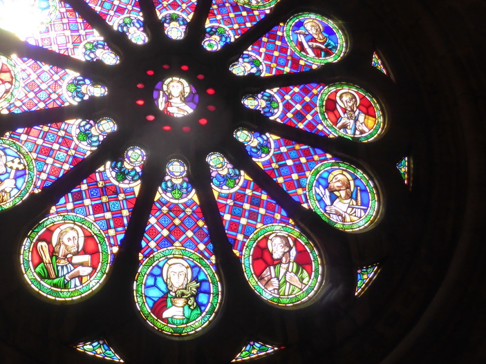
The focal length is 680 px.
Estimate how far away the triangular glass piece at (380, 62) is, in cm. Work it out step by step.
Edge pixels: (374, 51), (387, 76)
Real span ≈ 34.2 cm
Apparent span = sqrt((387 - 374)^2 + (76 - 51)^2) = 28 px
Depth = focal length * real span / apparent span = 680 * 34.2 / 28 = 830.6 cm
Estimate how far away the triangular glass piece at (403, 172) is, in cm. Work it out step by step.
Edge pixels: (405, 156), (407, 185)
Real span ≈ 31.3 cm
Apparent span = sqrt((407 - 405)^2 + (185 - 156)^2) = 29 px
Depth = focal length * real span / apparent span = 680 * 31.3 / 29 = 733.9 cm
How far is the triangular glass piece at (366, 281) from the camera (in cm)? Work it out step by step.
Edge pixels: (376, 263), (355, 295)
Real span ≈ 37.5 cm
Apparent span = sqrt((376 - 355)^2 + (295 - 263)^2) = 38 px
Depth = focal length * real span / apparent span = 680 * 37.5 / 38 = 671.1 cm
